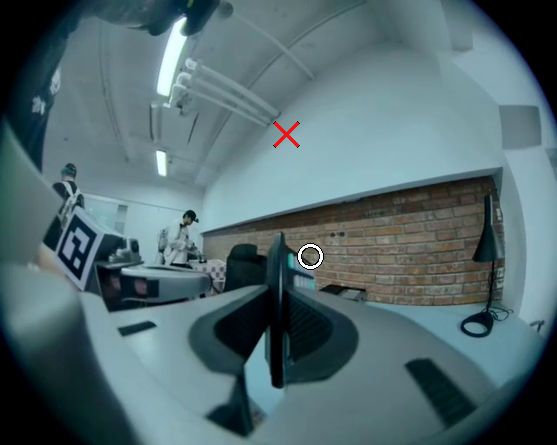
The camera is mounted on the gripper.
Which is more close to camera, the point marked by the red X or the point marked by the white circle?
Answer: the point marked by the white circle
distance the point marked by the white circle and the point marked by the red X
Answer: about 124.6 cm
